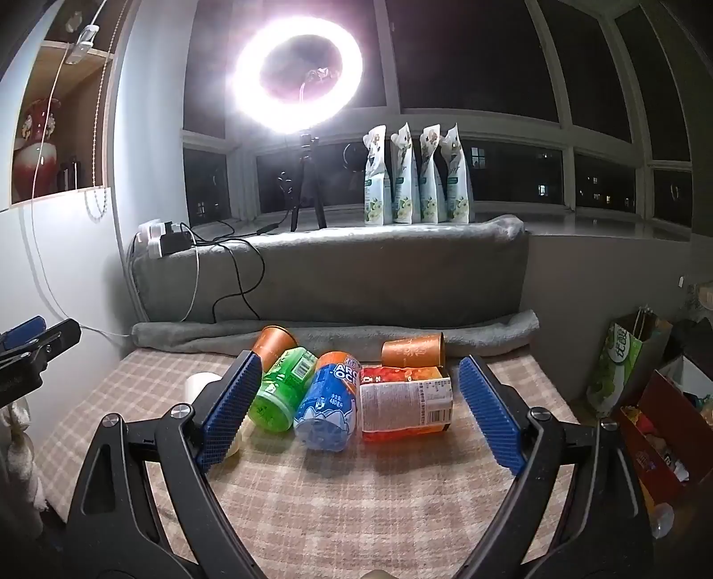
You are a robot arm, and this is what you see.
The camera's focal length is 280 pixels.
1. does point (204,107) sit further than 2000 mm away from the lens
No
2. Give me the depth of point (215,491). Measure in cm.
20 cm
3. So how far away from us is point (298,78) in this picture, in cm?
46 cm
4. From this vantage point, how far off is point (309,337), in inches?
17 in
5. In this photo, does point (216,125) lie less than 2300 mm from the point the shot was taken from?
Yes
